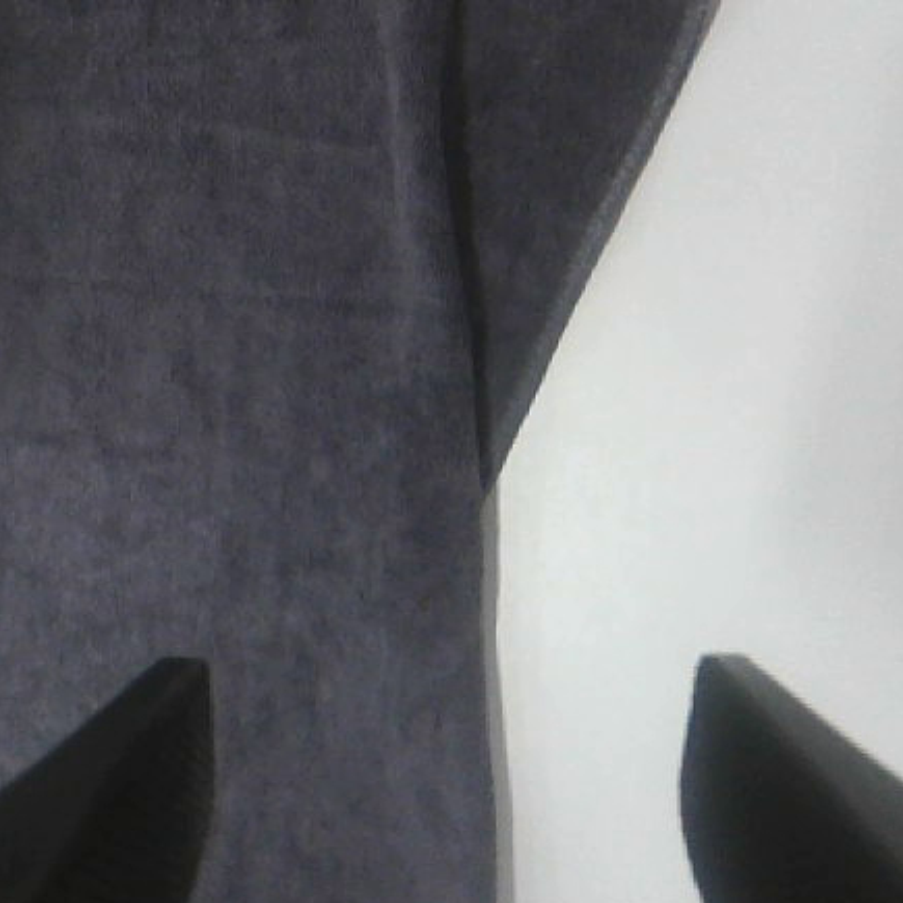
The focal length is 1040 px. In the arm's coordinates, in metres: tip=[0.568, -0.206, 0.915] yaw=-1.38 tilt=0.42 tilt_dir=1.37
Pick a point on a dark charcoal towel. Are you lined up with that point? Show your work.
Dark charcoal towel: at (204, 285)
Going straight down, the gripper lands at: (682, 451)
Error right in the image ≈ -0.155 m
Error up in the image ≈ 0.041 m
Image right, in the arm's axes = (cos(yaw), sin(yaw)) = (cos(-1.38), sin(-1.38)) = (0.190, -0.982)
Image up, in the arm's axes = (-sin(yaw), cos(yaw)) = (0.982, 0.190)
Move = error right × image right + error up × image up = -0.155 × (0.190, -0.982) + 0.041 × (0.982, 0.190) = (0.011, 0.160) m
Target = tip + move = (0.568, -0.206) + (0.011, 0.160) = (0.579, -0.046) m
Distance to move = √(0.011² + 0.160²) = 0.160 m
Lined up (within 0.02 m)? 0.160 ≥ 0.02, so no
